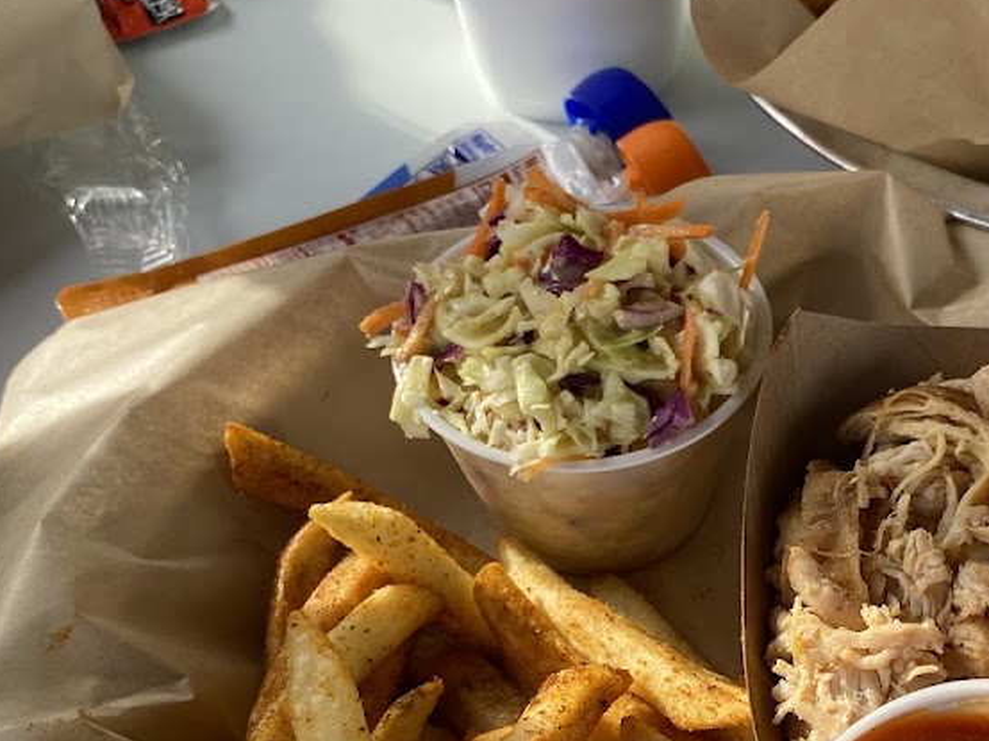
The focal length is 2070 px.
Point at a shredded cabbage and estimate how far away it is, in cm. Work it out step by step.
Location: (566, 334)
Endpoints: (377, 350), (747, 316)
Apparent size = √((747 − 377)² + (350 − 316)²) = 372 px
Physical size ≈ 7.2 cm
Depth = focal length × physical size ÷ apparent size = 2070 × 7.2 ÷ 372 = 40.1 cm
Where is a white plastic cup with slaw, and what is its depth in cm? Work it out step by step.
Location: (620, 484)
Endpoints: (504, 531), (761, 377)
Apparent size = √((761 − 504)² + (531 − 377)²) = 300 px
Physical size ≈ 6.0 cm
Depth = focal length × physical size ÷ apparent size = 2070 × 6.0 ÷ 300 = 41.4 cm
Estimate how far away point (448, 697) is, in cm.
39.4
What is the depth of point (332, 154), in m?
0.513
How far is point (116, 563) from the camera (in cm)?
39.1
